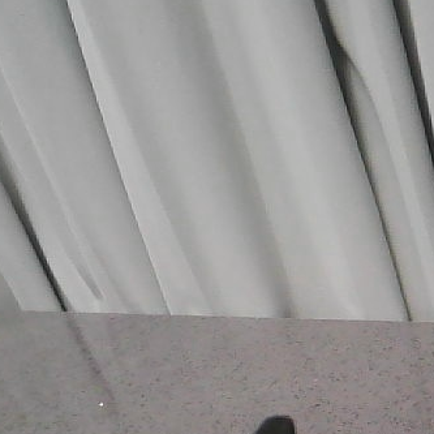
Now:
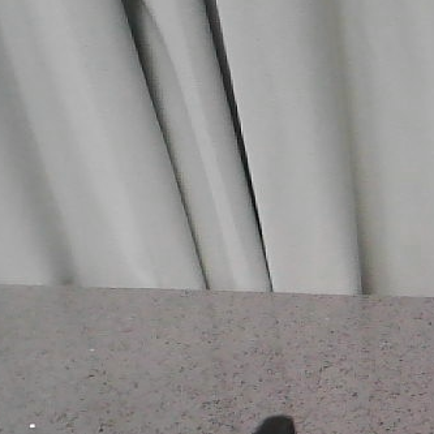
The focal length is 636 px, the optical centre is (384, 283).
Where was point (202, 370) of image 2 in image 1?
[414, 403]
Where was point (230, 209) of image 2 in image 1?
[431, 246]
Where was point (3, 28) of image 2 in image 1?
[234, 97]
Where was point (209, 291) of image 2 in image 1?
[412, 322]
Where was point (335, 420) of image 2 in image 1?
out of view
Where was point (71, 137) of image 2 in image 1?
[290, 187]
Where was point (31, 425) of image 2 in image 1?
out of view
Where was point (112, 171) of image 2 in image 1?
[326, 216]
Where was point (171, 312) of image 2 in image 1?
[380, 344]
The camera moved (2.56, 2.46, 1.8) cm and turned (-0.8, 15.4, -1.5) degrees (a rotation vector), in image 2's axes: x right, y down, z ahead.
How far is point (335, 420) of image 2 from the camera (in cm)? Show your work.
Same point in image 1: out of view, so can't triangulate
Depth ≈ 46.4 cm
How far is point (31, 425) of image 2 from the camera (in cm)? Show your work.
Same point in image 1: out of view, so can't triangulate
Depth ≈ 48.7 cm
